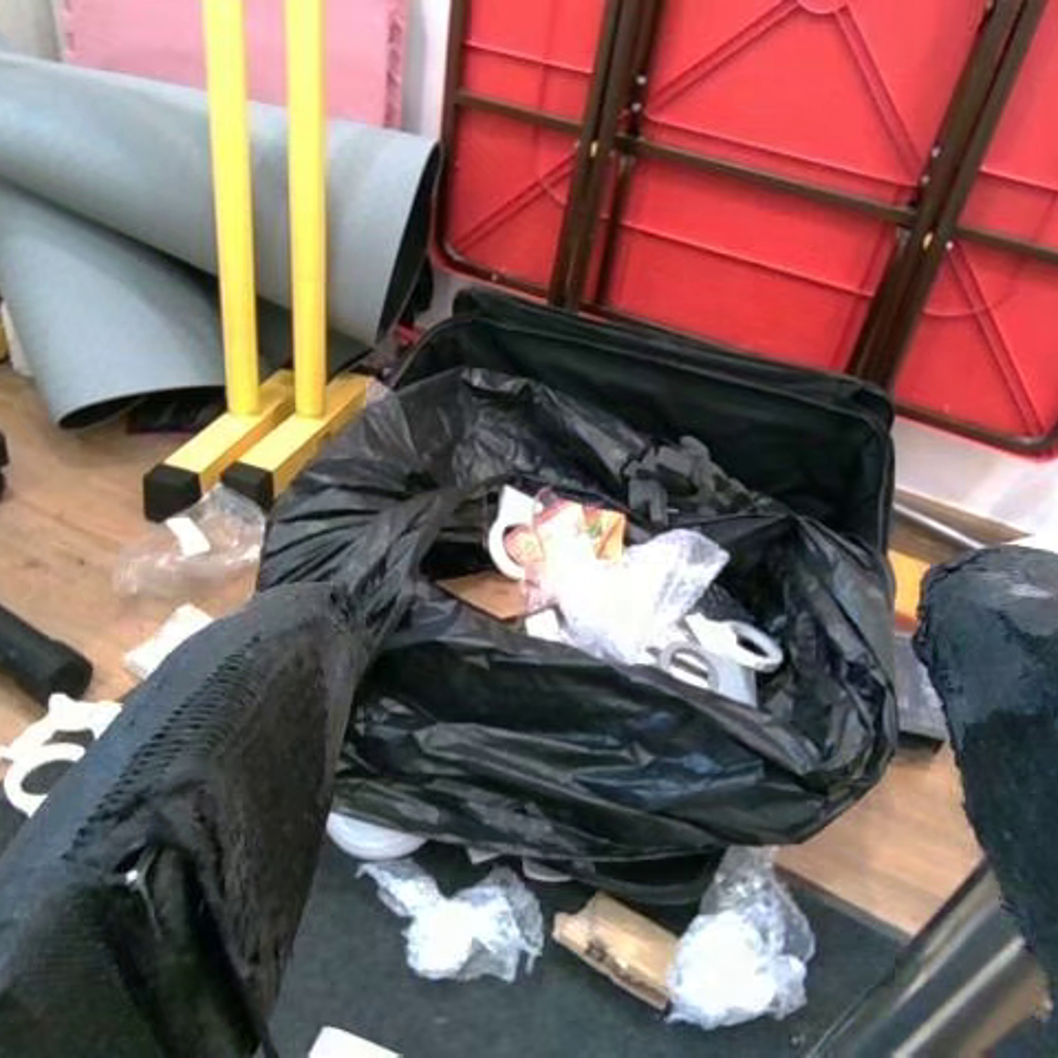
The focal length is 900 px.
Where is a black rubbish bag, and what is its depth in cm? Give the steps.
Location: (494, 739)
Edges: (269, 521), (892, 675)
Apparent span = sqrt((892 - 269)**2 + (675 - 521)**2) = 642 px
Physical span ~ 50.0 cm
Depth = focal length * physical span / apparent span = 900 * 50.0 / 642 = 70.1 cm
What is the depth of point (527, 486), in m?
0.92
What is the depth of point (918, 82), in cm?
95.2
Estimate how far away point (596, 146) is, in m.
1.06
